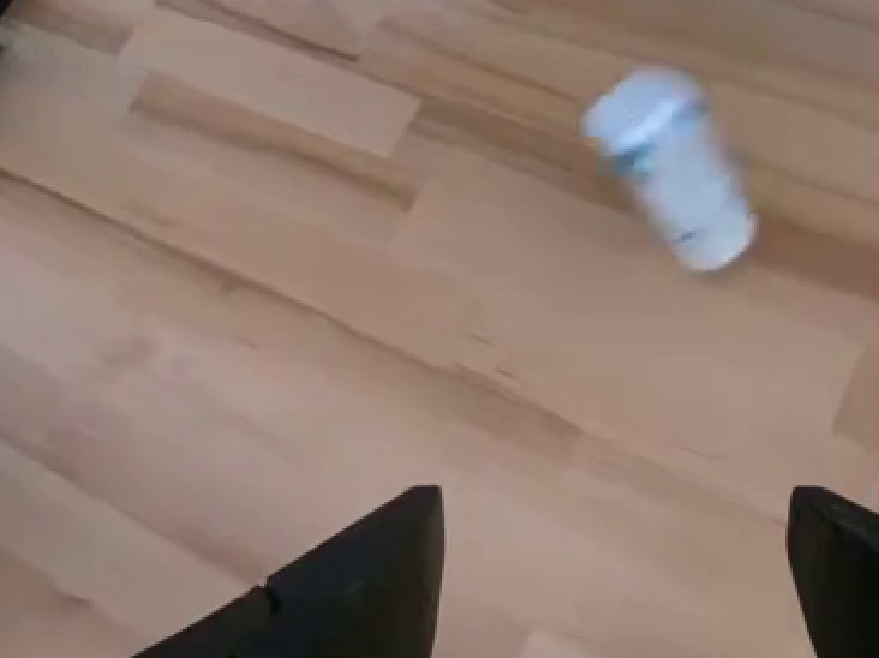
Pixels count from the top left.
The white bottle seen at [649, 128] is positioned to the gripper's right.
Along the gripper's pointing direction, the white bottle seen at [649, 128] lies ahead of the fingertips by 230 mm.
